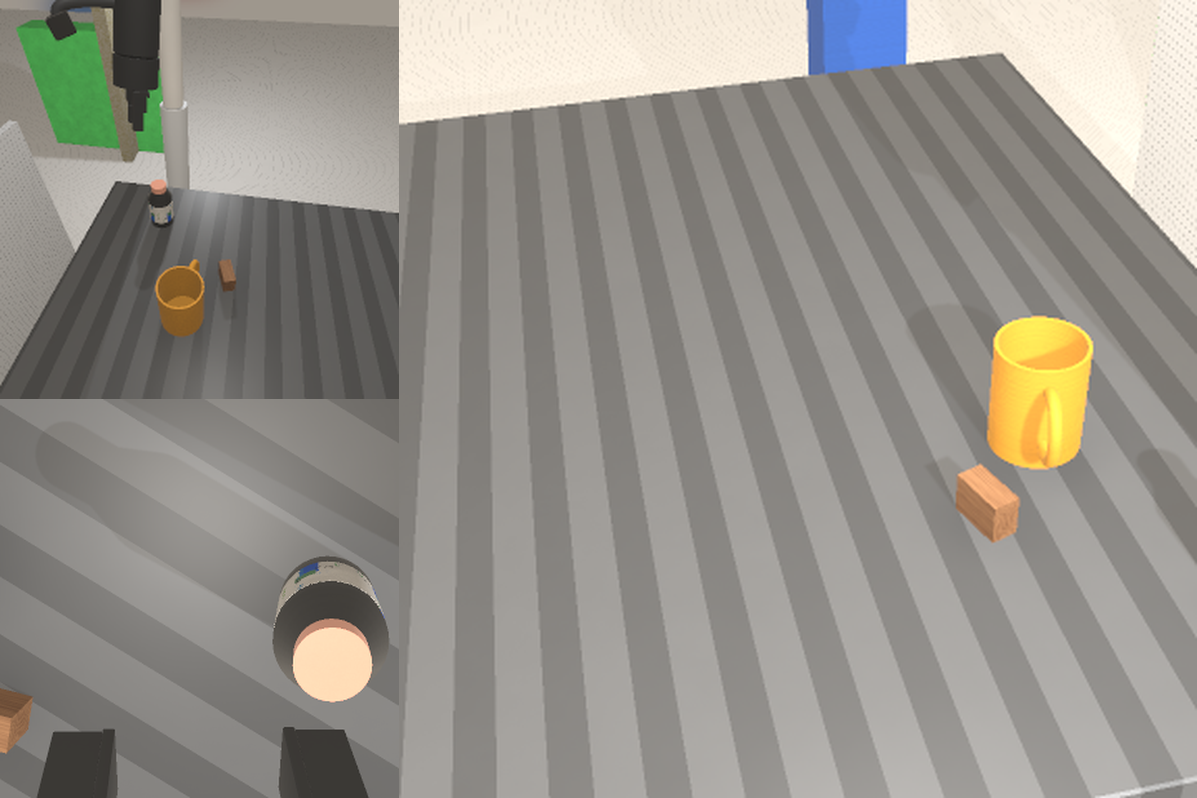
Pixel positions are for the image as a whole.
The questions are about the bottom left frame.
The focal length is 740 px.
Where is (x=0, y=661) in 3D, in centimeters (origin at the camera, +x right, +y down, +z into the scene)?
(-11.2, 3.6, 41.5)

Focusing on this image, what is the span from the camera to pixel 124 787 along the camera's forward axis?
0.423 m

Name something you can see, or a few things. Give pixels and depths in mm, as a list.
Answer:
- bottle [329,629]: 281 mm

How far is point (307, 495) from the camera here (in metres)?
0.370

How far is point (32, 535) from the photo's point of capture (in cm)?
39.5

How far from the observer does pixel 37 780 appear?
430 mm

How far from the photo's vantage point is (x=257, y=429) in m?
0.366

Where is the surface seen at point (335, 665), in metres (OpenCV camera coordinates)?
(0.052, 0.026, 0.284)

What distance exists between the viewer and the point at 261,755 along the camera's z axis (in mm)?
406

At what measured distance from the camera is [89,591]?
1.306ft

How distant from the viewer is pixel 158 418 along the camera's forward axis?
1.220ft
